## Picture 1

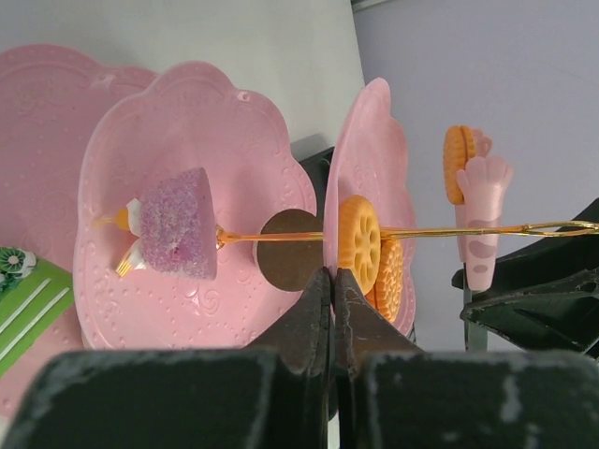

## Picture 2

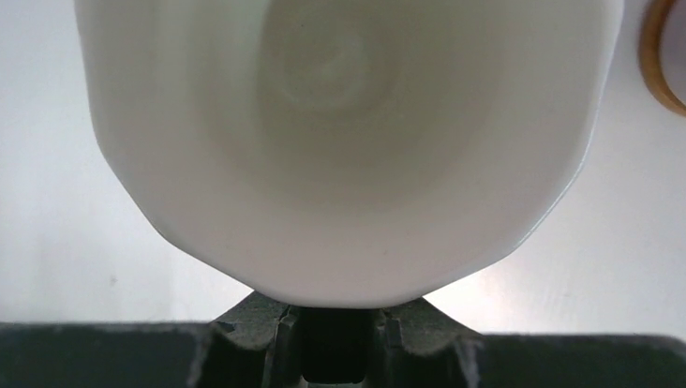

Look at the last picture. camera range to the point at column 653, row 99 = 227 mm
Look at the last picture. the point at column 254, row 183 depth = 76 mm
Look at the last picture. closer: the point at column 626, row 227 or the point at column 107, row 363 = The point at column 107, row 363
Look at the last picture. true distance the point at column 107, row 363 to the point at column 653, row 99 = 282 mm
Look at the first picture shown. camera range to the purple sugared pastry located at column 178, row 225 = 198 mm
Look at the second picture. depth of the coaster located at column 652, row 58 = 215 mm
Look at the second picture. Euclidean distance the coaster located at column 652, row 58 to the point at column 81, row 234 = 362 mm
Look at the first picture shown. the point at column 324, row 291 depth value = 114 mm
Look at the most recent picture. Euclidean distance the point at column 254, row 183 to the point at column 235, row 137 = 11 mm
